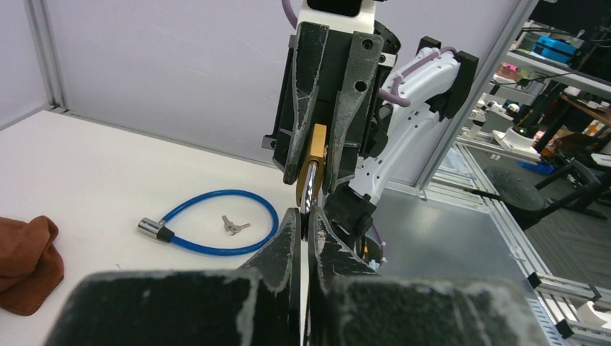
Question: How far is the spot at [60, 205] from where the picture was taken?
a) 21.8 inches
b) 37.3 inches
Answer: a

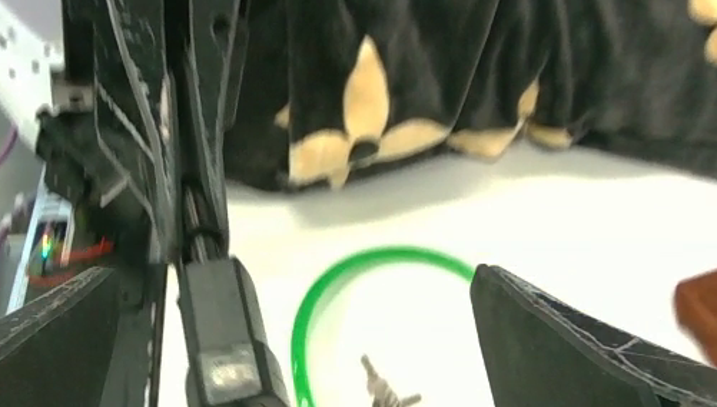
Question: How far is the spot at [491, 188] from where the picture was taken?
a) 17.8 inches
b) 35.0 inches
c) 25.0 inches
d) 49.0 inches
Answer: c

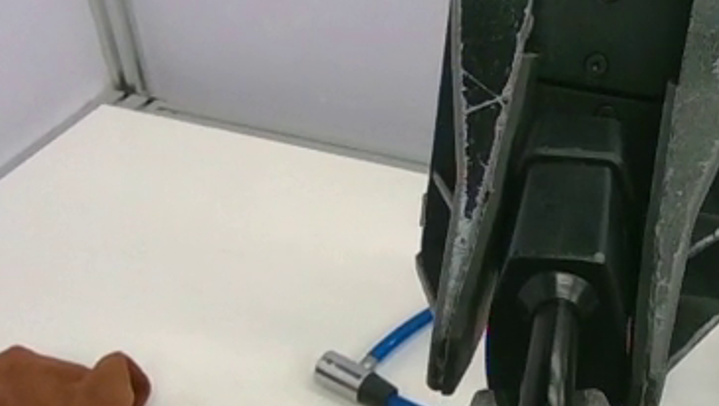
Question: How far is the spot at [635, 282] from where the picture was taken?
a) 5.9 inches
b) 8.5 inches
Answer: a

